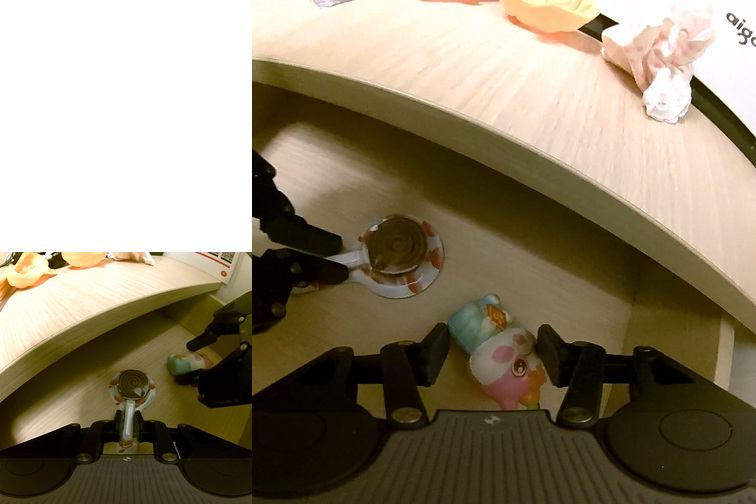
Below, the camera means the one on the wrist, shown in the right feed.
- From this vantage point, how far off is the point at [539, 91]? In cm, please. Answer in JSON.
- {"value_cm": 10.2}
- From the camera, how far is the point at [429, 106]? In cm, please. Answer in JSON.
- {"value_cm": 8.7}
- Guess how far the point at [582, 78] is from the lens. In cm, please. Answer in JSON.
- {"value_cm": 11.5}
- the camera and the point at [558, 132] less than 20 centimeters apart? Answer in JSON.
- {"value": true}
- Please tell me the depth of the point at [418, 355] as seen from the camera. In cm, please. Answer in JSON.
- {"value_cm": 9.5}
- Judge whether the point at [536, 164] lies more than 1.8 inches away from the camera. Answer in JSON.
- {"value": true}
